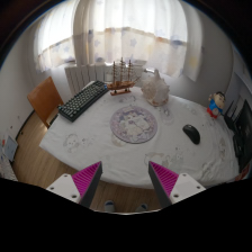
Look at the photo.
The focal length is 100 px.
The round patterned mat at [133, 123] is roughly 8.6 inches across.
